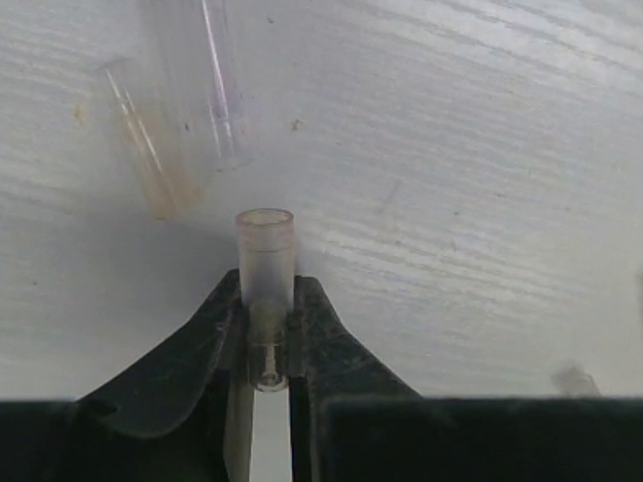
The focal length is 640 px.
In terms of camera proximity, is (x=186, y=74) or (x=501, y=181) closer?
(x=186, y=74)

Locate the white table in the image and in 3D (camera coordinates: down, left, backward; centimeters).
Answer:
[558, 10], at (-5.0, -5.1, -13.8)

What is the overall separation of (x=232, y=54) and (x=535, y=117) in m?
0.070

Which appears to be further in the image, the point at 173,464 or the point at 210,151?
the point at 210,151

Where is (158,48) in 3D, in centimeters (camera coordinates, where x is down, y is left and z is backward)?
(-3.9, 3.3, -12.6)

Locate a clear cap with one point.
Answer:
(200, 59)

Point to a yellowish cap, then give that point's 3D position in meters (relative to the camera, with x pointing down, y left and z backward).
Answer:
(143, 140), at (-0.021, 0.037, -0.133)

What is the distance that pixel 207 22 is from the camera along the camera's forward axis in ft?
0.413

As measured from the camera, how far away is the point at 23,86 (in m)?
0.124

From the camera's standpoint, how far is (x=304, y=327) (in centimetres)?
10.9

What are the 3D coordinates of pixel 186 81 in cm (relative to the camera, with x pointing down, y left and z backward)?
(-3.3, 2.8, -13.0)

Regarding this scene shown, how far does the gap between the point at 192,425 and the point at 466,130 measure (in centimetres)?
9.5

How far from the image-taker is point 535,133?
0.148 meters

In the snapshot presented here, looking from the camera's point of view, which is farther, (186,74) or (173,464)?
(186,74)

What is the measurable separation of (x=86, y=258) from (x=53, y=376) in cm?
3.2

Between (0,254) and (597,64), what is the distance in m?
0.139

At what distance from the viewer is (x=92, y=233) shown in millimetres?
139

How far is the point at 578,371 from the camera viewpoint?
17.8cm

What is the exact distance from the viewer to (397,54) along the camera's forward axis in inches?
5.34

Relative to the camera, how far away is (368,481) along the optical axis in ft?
0.131
